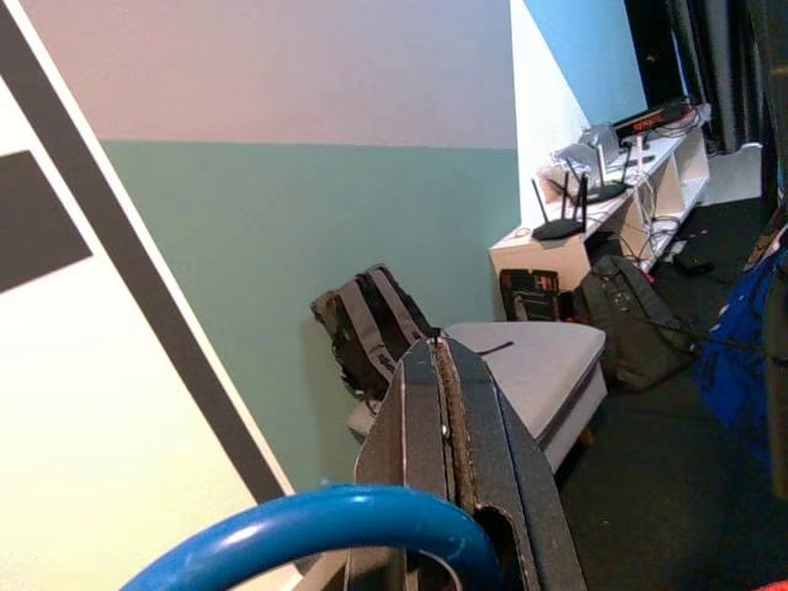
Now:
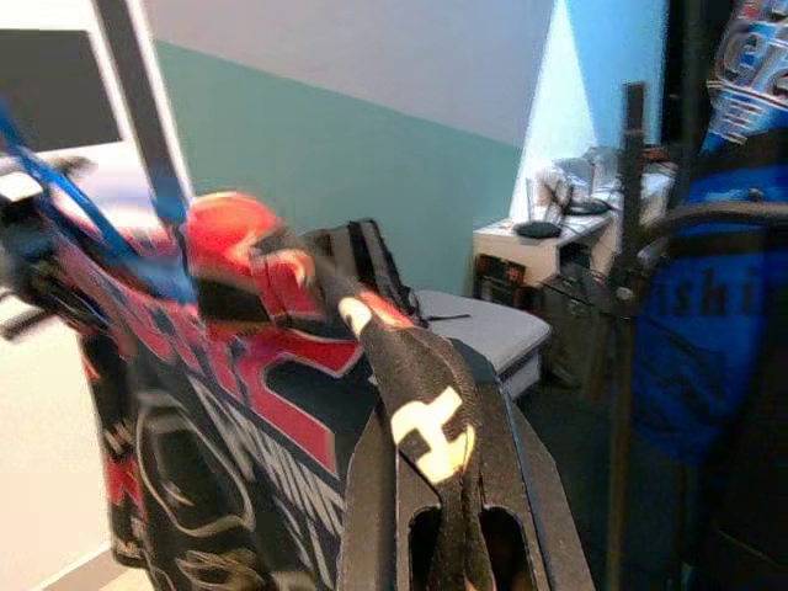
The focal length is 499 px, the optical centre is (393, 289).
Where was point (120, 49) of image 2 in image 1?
[68, 160]
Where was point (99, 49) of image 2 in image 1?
[45, 166]
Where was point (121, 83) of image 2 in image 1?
[78, 195]
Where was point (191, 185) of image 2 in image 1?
[179, 282]
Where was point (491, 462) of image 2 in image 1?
on the gripper
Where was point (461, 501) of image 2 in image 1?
on the gripper
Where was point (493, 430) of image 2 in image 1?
on the gripper
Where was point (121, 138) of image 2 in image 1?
[91, 252]
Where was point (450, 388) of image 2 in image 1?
moved
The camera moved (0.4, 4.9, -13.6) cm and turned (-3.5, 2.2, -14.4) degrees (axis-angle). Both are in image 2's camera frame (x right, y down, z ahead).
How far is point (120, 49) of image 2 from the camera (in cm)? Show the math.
Same point in image 1: (68, 160)
Lens distortion: small
Corrected for the turn = (68, 160) rotated by (3.5, -2.2, 14.4) degrees = (81, 40)
Disparity in x = 81 - 120 = -39 px
Pixels from centre = 81 - 393 = -312 px
Depth = (focal length · move right - pixels from centre · move ahead) / disparity = (499 · 0.4 - (-312) · (-13.6)) / (-39) = (199.6 - 4243.2) / (-39) = -4043.6 / (-39) = 103.7 cm
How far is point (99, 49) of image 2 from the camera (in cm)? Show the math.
Same point in image 1: (45, 166)
Lens distortion: small
Corrected for the turn = (45, 166) rotated by (3.5, -2.2, 14.4) degrees = (56, 39)
Disparity in x = 56 - 99 = -43 px
Pixels from centre = 56 - 393 = -337 px
Depth = (focal length · move right - pixels from centre · move ahead) / disparity = (499 · 0.4 - (-337) · (-13.6)) / (-43) = (199.6 - 4583.2) / (-43) = -4383.6 / (-43) = 101.9 cm
